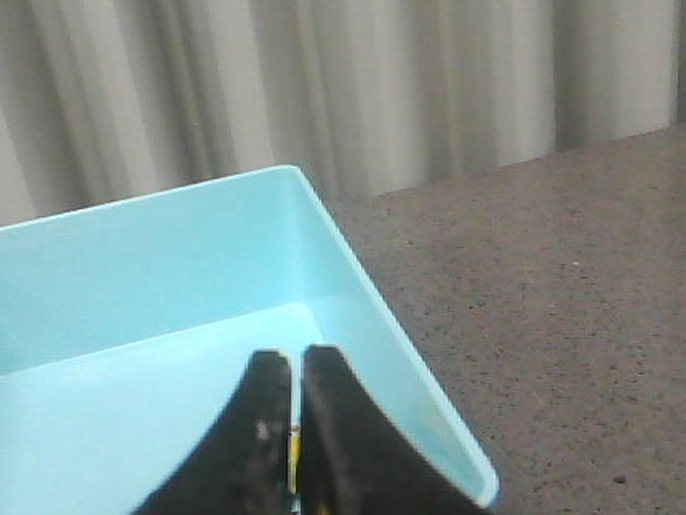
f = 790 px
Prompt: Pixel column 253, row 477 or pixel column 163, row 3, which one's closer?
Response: pixel column 253, row 477

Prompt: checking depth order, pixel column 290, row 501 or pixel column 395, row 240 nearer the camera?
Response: pixel column 290, row 501

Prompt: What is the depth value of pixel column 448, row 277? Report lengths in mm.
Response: 558

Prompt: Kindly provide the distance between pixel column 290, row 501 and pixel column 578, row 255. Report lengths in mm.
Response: 501

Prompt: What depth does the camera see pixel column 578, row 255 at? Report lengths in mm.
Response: 568

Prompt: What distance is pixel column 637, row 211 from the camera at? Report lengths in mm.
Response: 616

